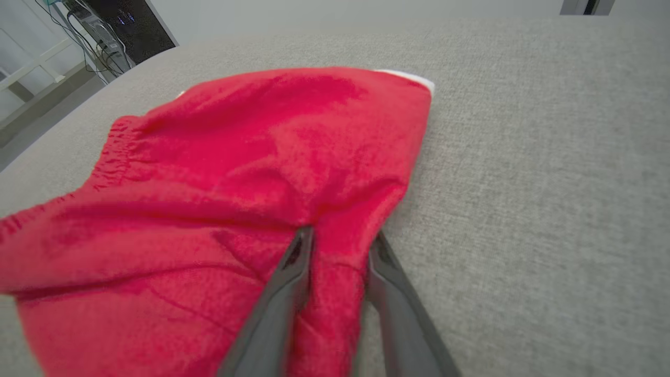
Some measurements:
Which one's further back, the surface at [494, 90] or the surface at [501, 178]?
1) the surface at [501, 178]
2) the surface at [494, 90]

2) the surface at [494, 90]

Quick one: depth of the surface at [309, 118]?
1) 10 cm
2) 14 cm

1) 10 cm

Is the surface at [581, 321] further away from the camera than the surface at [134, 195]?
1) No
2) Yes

1) No

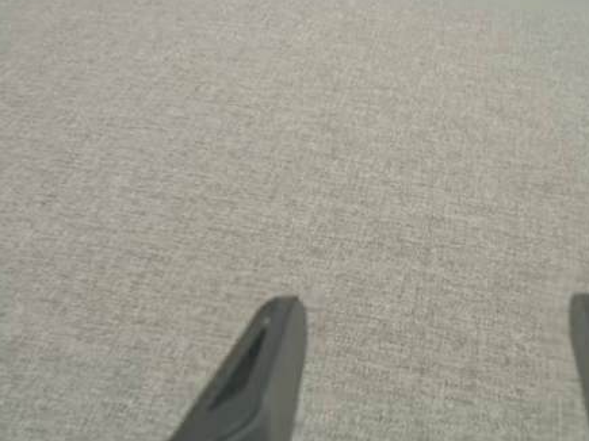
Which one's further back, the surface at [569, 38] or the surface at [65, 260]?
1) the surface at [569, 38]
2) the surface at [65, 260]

1) the surface at [569, 38]

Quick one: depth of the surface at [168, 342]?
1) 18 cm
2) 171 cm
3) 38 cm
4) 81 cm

1) 18 cm

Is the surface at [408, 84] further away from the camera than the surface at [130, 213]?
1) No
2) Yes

2) Yes

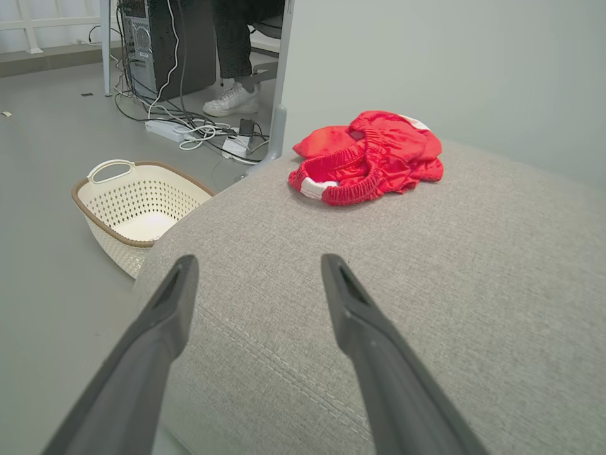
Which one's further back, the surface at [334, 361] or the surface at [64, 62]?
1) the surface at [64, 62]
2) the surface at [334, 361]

1) the surface at [64, 62]

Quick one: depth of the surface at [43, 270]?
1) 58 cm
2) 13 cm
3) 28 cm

1) 58 cm

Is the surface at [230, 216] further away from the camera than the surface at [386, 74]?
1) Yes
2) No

2) No

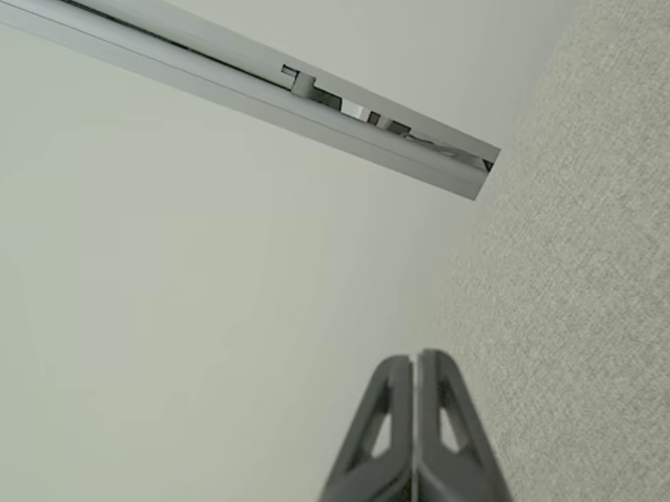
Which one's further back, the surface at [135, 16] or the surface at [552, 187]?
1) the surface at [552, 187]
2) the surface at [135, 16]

2) the surface at [135, 16]

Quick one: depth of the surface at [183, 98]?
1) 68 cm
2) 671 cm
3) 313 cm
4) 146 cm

1) 68 cm

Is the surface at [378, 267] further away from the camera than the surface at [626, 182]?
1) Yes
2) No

1) Yes

